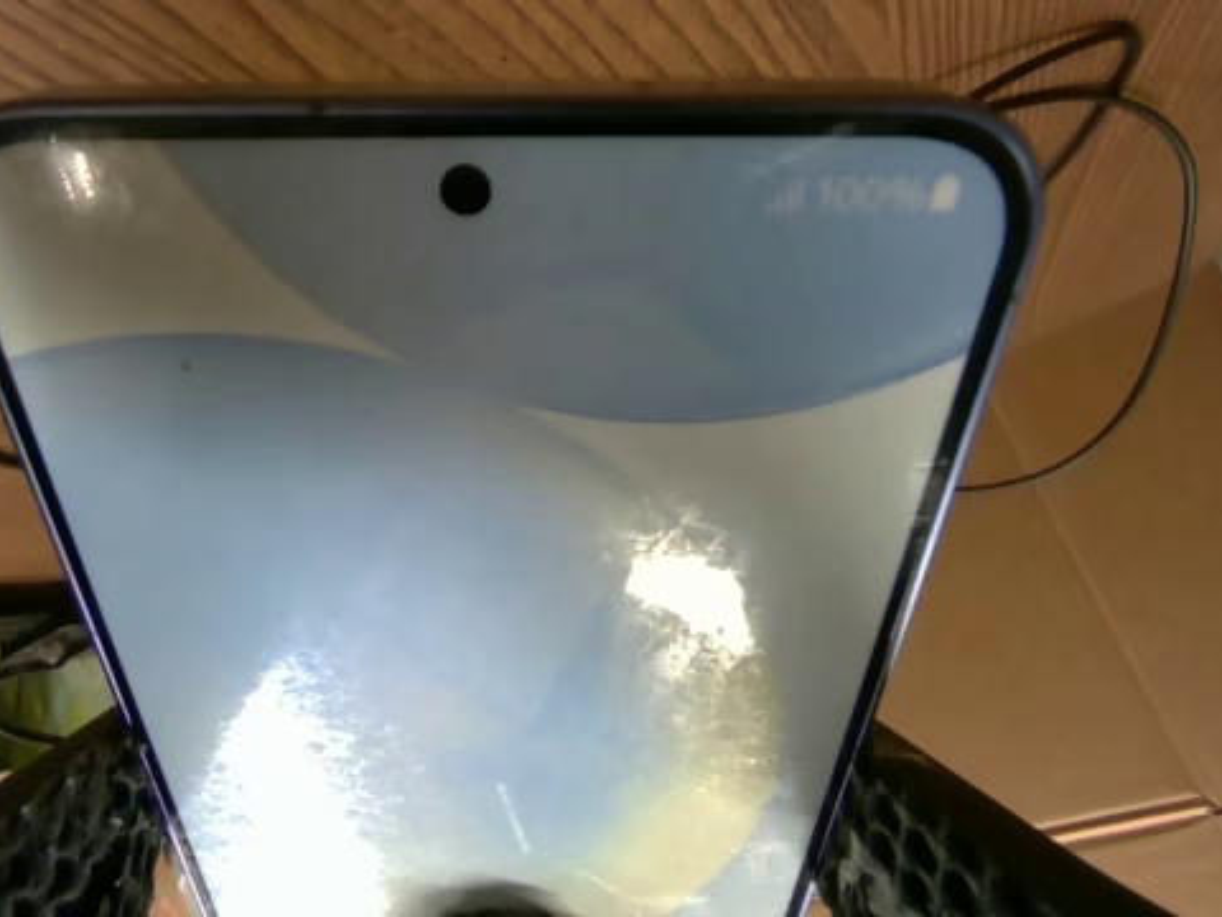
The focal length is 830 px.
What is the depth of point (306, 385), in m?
0.064
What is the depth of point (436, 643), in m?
0.078
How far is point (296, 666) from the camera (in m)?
0.080
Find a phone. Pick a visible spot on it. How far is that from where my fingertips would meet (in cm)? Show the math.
Where the fingertips would meet: at (500, 753), depth ≈ 9.5 cm
Phone: at (492, 378), depth ≈ 6.3 cm
Ahead = object depth − fingertip depth = 6.3 − 9.5 = -3.2 cm
Right of the fingertips ≈ 0.0 cm
Down from the fingertips ≈ -4.0 cm
Distance = √(ahead² + right² + down²) = √((-3.2)² + 0.0² + (-4.0)²) = 5.1 cm
